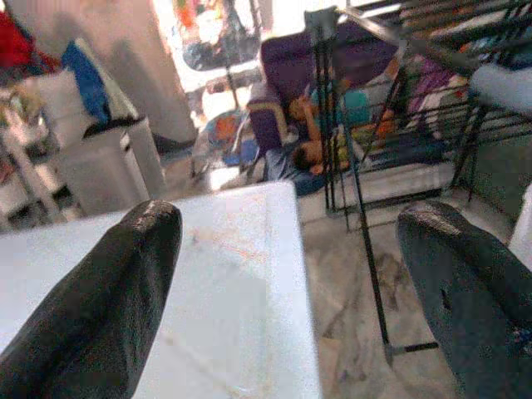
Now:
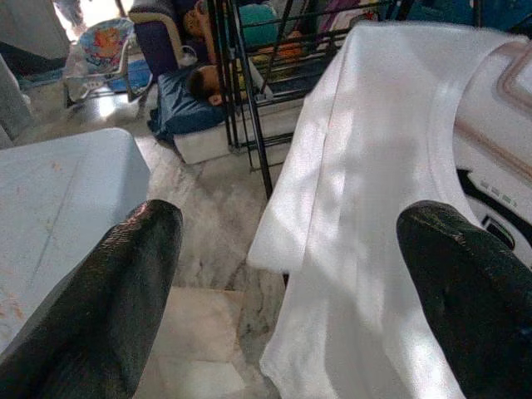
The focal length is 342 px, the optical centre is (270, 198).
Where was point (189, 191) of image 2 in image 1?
hidden
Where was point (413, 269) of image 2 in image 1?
on the gripper
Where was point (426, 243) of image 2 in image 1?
on the gripper
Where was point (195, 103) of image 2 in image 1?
[298, 173]
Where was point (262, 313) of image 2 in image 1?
[358, 362]
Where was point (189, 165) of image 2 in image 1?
hidden
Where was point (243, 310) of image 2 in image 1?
[341, 357]
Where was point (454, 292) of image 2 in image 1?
on the gripper
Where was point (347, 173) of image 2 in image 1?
hidden
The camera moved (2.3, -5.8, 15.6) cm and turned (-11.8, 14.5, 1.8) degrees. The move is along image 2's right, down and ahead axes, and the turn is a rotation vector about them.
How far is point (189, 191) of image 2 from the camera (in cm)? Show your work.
Same point in image 1: hidden, so can't triangulate
Estimated depth ≈ 128.9 cm
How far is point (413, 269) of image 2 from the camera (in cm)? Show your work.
Same point in image 1: it moves with the camera, so can't triangulate
Estimated depth ≈ 9.4 cm
